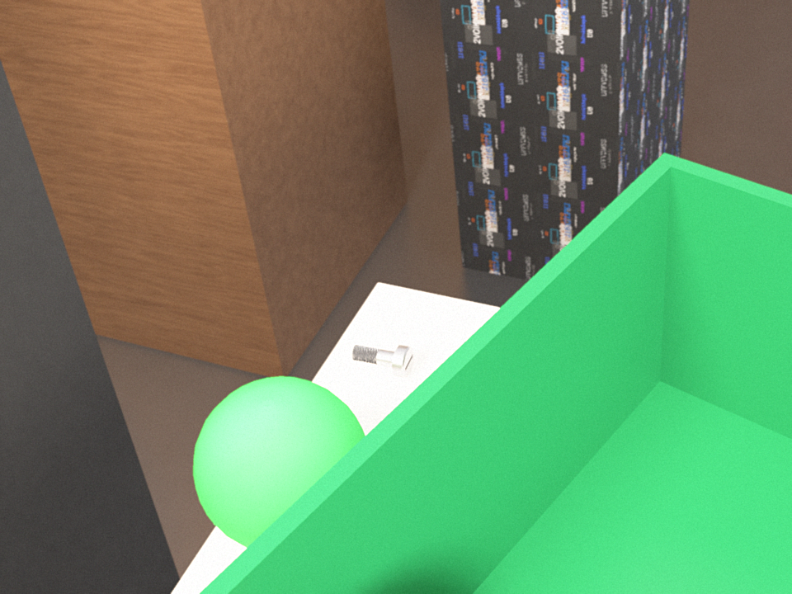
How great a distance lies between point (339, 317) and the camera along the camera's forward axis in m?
2.033

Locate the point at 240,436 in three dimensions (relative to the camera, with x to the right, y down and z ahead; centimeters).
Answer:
(-5.9, 5.3, 47.3)

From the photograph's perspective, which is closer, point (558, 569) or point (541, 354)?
point (541, 354)

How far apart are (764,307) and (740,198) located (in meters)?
0.050

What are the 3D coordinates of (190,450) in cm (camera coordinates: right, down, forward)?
(-30.2, 22.5, 184.0)

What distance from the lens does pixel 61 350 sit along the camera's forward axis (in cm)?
76.6

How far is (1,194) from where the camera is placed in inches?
27.09

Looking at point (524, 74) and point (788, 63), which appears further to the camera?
point (788, 63)

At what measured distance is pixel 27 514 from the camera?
0.766 metres

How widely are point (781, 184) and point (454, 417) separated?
1.895m

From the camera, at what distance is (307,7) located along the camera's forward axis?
5.786 ft

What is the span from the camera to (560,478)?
51.3cm

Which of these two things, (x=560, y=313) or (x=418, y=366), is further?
(x=418, y=366)

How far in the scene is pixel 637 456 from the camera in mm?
530

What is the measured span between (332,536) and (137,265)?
1.556 metres

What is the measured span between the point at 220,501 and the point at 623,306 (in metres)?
0.176

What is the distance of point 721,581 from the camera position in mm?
478
